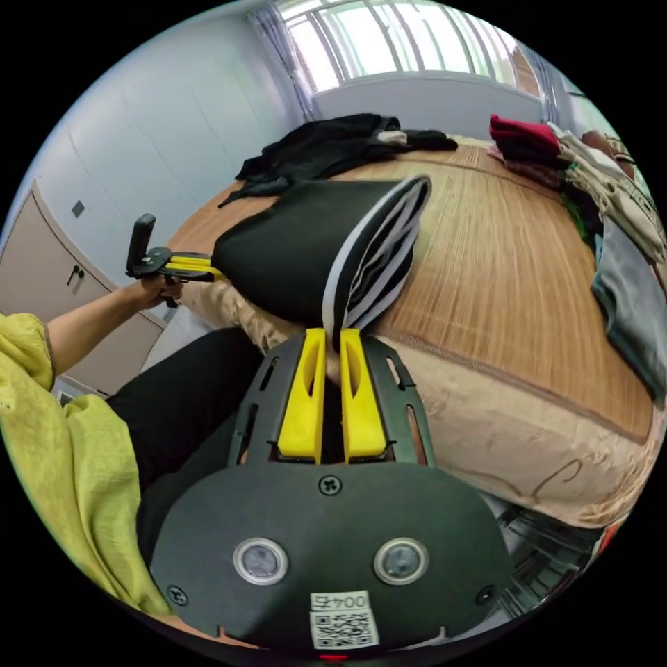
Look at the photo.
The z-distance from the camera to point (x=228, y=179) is 1.267 metres.
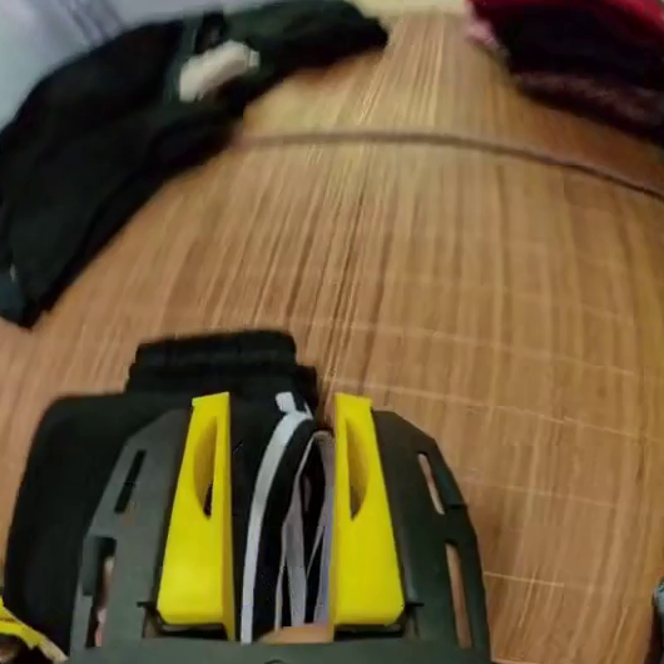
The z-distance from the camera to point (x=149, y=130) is 0.434 metres.
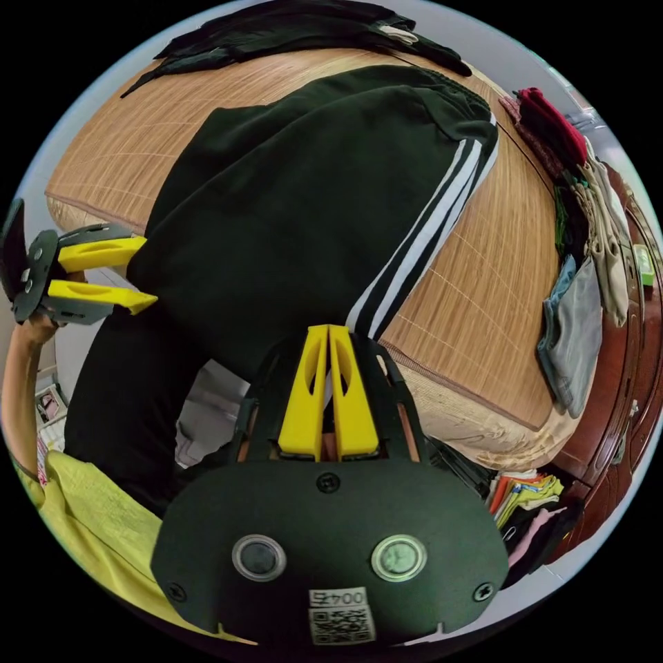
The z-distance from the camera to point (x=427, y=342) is 0.197 metres.
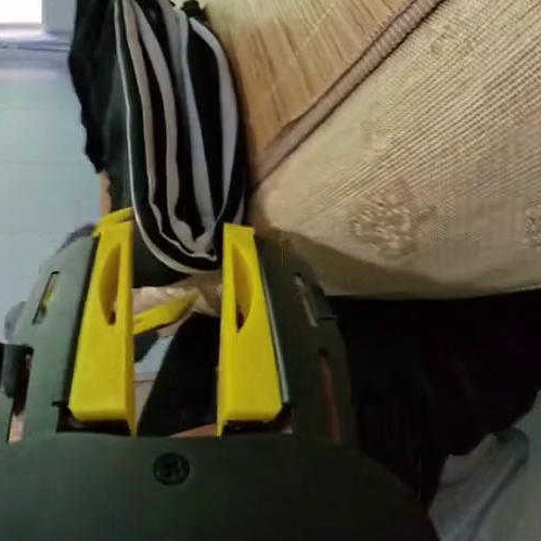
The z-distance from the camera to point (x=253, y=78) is 0.199 metres.
